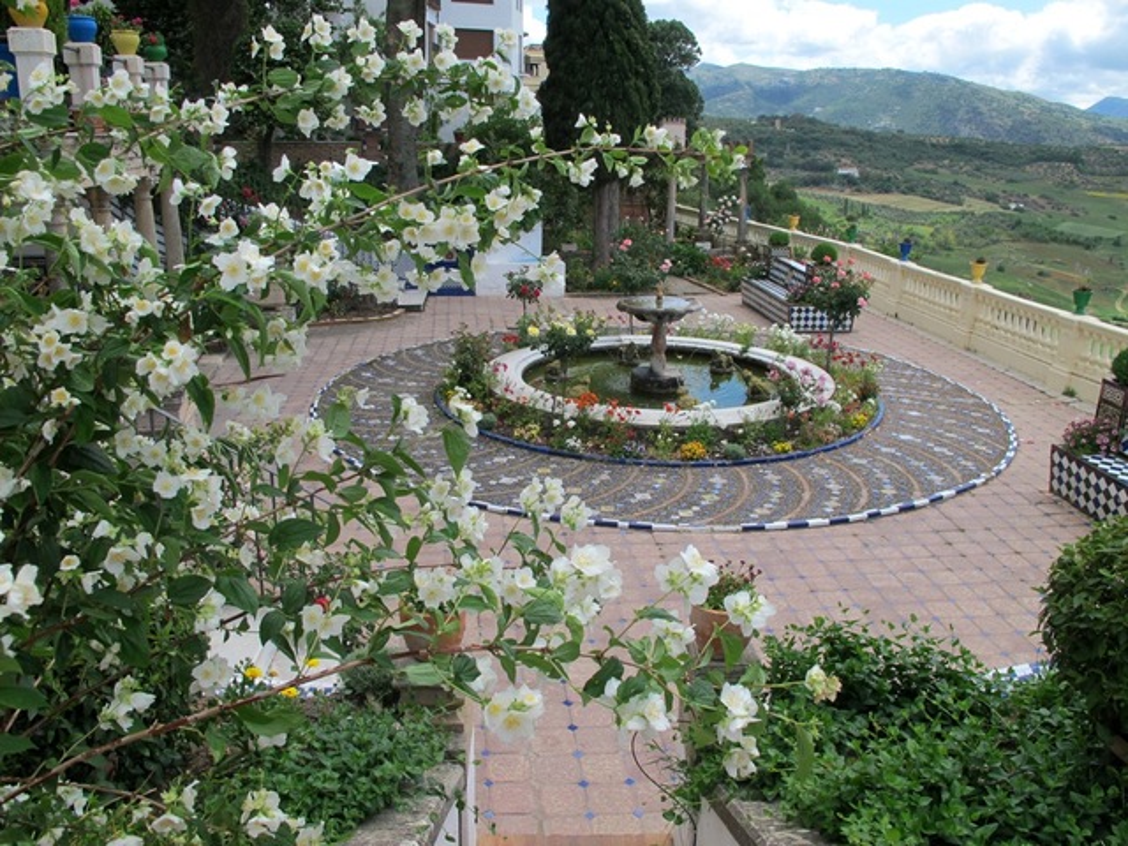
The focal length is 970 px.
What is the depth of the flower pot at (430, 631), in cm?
214.6
